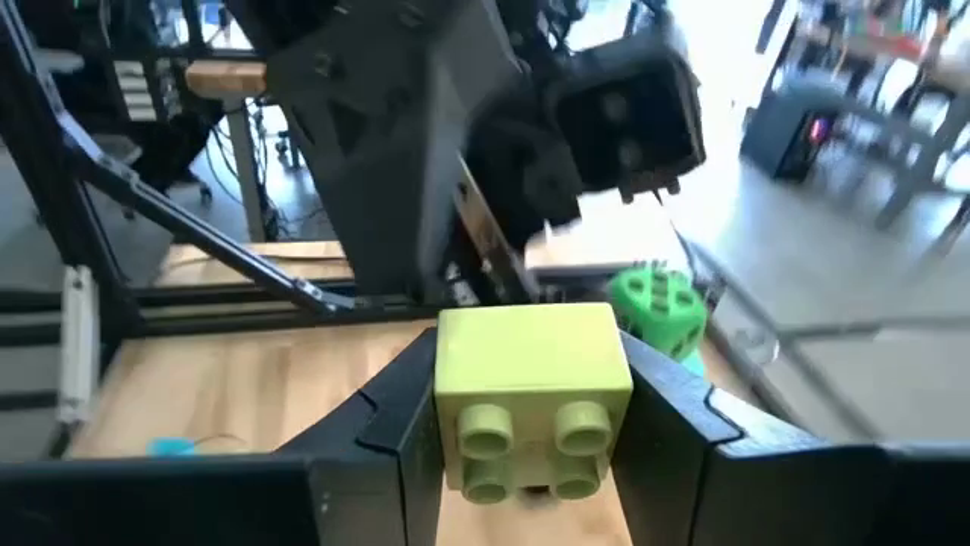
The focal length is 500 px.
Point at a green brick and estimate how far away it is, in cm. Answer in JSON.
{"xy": [534, 384], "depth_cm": 7.5}
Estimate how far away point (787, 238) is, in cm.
275.1
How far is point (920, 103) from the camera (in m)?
2.89
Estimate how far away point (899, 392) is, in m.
1.87
